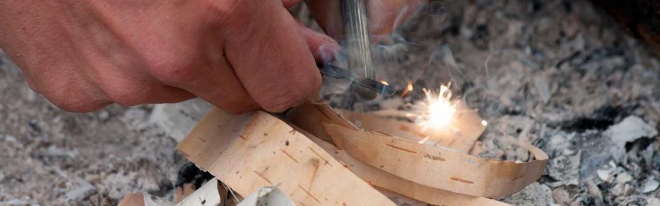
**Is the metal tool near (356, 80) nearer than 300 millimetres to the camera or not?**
no

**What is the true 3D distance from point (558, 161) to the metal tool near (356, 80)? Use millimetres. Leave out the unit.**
103

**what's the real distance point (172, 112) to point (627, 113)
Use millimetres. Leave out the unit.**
213

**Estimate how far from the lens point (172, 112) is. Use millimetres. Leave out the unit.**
502

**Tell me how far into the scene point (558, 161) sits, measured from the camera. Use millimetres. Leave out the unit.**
462

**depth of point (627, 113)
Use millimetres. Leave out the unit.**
479

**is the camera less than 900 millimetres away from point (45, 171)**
yes

